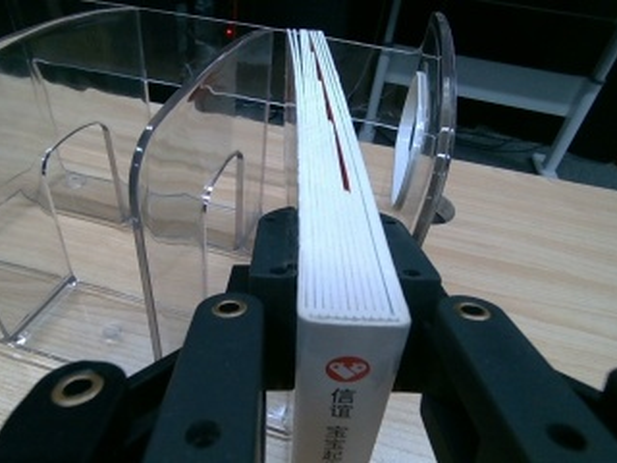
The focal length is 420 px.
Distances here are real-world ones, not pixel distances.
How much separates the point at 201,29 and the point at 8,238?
143 mm

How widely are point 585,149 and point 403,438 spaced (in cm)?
218.1

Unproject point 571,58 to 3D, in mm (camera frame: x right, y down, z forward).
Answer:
(949, -624, 1539)

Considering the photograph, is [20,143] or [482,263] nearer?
[20,143]

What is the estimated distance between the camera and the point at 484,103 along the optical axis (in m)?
1.97

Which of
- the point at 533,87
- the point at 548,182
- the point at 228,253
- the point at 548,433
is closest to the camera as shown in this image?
the point at 548,433

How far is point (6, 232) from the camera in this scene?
6.78 inches

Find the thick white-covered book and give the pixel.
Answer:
(353, 290)

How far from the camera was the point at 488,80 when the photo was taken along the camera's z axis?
1.59m

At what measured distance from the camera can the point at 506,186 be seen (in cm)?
36.3

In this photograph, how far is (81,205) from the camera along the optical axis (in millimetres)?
281

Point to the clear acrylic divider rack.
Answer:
(66, 193)

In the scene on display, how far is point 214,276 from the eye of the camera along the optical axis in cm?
24.5

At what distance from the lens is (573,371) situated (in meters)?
0.22

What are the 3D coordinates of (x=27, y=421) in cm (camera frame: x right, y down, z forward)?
(-3.5, 2.3, 5.0)

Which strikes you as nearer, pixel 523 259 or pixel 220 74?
pixel 220 74

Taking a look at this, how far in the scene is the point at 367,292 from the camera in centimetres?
6.9

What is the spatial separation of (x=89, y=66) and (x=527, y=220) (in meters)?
0.31

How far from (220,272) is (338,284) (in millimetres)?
188
